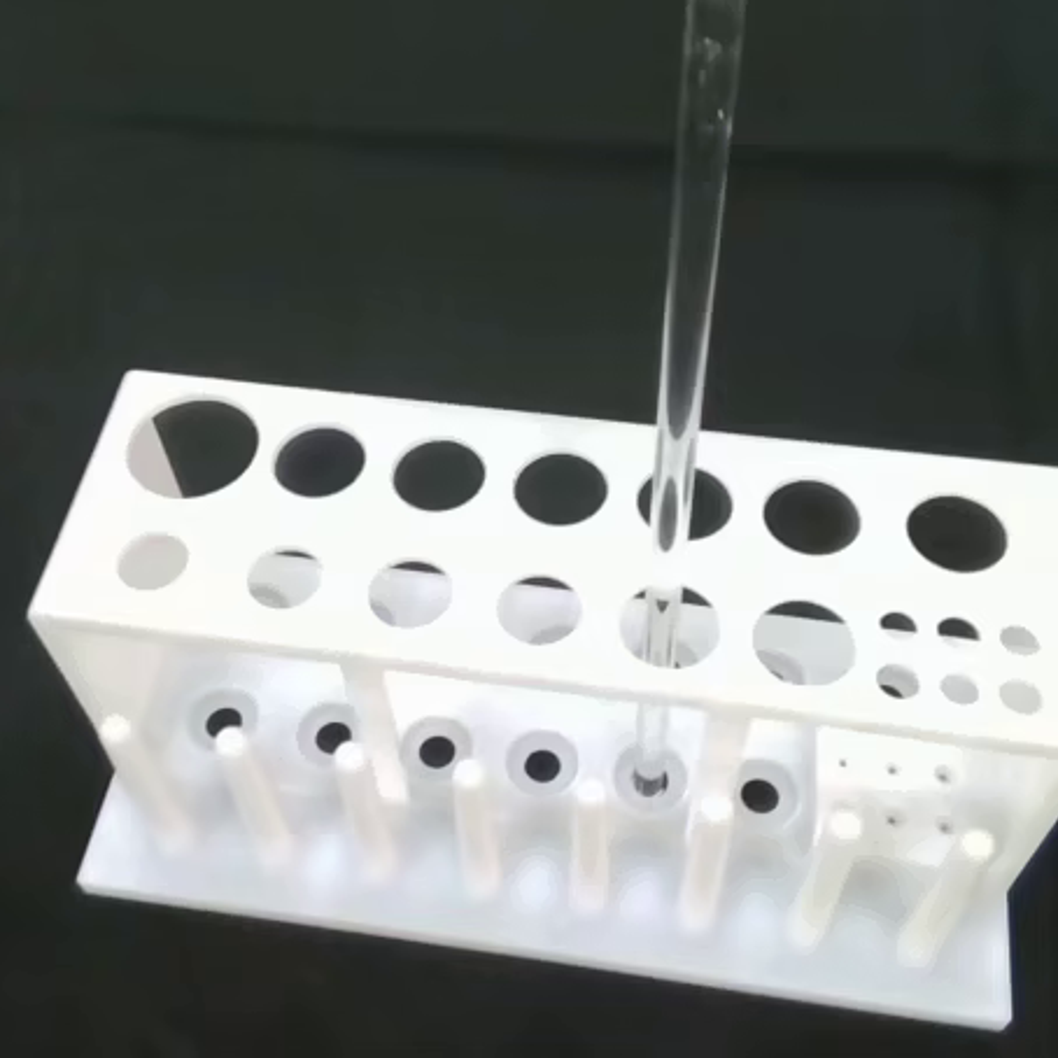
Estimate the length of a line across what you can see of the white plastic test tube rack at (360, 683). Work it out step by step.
Actual size ≈ 13.2 cm
Opposite edges: (536, 955), (596, 423)
Size in pixels = √((596 - 536)² + (955 - 423)²) = 535 px
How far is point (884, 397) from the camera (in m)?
0.45
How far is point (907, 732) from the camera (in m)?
0.29
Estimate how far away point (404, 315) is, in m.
0.48
